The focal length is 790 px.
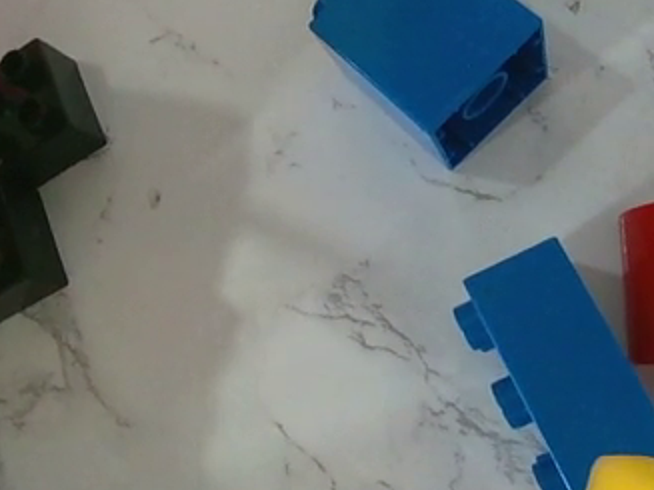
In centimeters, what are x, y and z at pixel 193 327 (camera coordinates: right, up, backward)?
(-3.5, -2.1, -20.4)

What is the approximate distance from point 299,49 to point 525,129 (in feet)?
0.202

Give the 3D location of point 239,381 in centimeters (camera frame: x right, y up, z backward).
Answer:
(-2.2, -3.4, -19.9)

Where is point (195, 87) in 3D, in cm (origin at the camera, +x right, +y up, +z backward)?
(-3.7, 4.4, -21.5)

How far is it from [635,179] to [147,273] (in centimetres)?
12.1

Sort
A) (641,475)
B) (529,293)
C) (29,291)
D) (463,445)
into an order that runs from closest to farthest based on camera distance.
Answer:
(641,475) → (529,293) → (463,445) → (29,291)

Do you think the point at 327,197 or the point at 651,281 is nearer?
the point at 651,281

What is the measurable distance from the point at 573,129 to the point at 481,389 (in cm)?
6.2

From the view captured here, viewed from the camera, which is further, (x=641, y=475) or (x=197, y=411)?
(x=197, y=411)

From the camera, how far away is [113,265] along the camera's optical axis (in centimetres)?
21.4

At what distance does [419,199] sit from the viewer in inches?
7.59

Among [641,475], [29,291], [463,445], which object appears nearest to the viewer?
[641,475]

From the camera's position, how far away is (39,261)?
0.675ft

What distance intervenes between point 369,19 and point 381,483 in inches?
4.09

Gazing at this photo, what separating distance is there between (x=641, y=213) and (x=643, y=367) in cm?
3.2

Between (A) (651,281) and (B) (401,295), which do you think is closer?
(A) (651,281)

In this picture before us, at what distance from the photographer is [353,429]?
189 mm

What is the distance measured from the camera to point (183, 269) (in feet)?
0.681

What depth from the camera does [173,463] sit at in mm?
200

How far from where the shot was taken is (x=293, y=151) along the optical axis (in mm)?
204

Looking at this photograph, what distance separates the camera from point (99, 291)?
0.214 m

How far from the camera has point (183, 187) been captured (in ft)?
0.693
